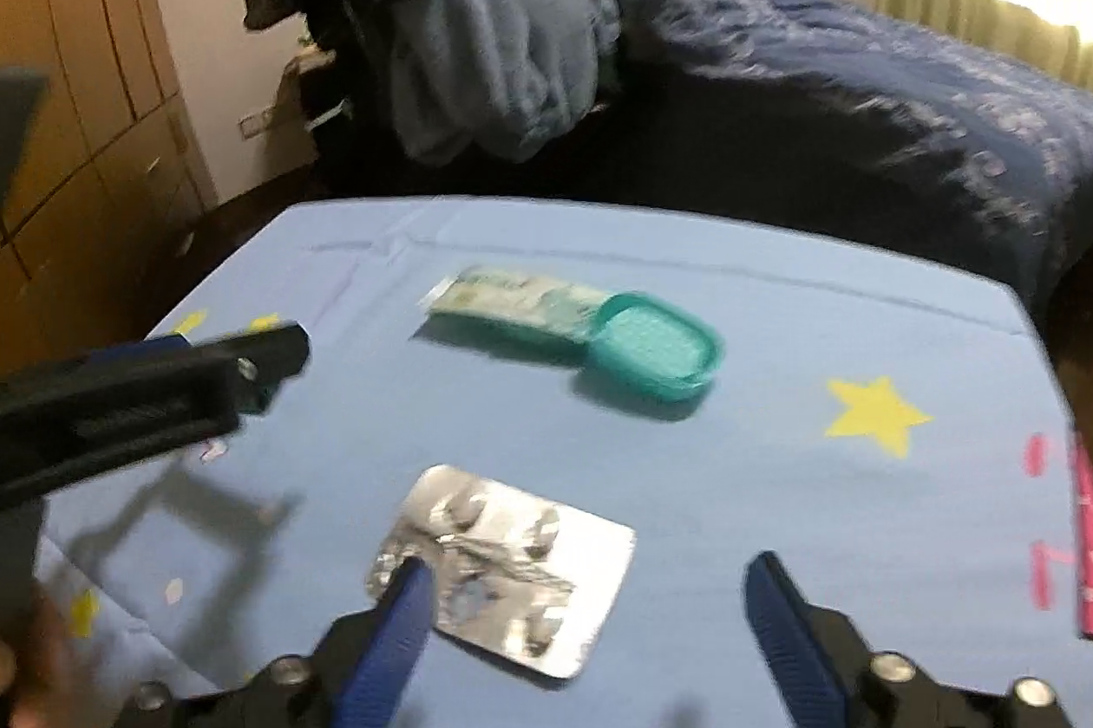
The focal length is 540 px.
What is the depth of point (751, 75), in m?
0.53
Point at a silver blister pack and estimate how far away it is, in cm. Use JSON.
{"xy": [505, 563], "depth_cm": 16.7}
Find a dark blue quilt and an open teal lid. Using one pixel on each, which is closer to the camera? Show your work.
Dark blue quilt: pixel (895, 91), depth ≈ 42.0 cm
Open teal lid: pixel (657, 351), depth ≈ 21.5 cm
Compare the depths: 21.5 < 42.0
Closer: open teal lid
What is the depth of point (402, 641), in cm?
9.2
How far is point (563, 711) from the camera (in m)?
0.14
